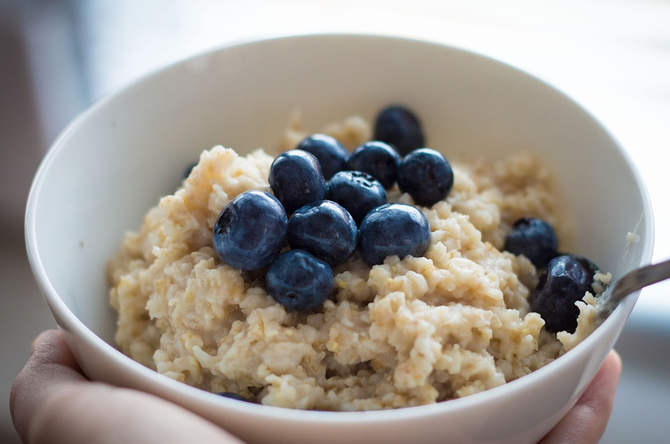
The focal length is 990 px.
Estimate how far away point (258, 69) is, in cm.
28.4
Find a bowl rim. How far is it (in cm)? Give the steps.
Pixel: (273, 411)
Edge pixels: (29, 261), (644, 261)
Apparent size = 644 - 29 = 615 px
True size ≈ 12.6 cm
Distance from the camera = focal length * true size / apparent size = 990 * 12.6 / 615 = 20.3 cm
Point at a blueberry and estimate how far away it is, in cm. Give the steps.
Pixel: (562, 291)
Edge pixels: (548, 330), (575, 256)
Apparent size = sqrt((575 - 548)^2 + (330 - 256)^2) = 79 px
True size ≈ 1.9 cm
Distance from the camera = focal length * true size / apparent size = 990 * 1.9 / 79 = 23.8 cm
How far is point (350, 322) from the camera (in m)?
0.212
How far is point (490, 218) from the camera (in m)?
0.246
